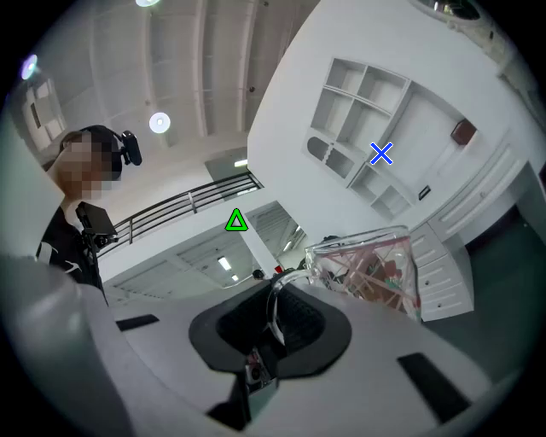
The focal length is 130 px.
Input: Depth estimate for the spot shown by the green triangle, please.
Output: 2.30 m
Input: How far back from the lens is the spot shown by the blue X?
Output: 0.89 m
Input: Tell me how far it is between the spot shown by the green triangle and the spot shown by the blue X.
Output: 2.26 m
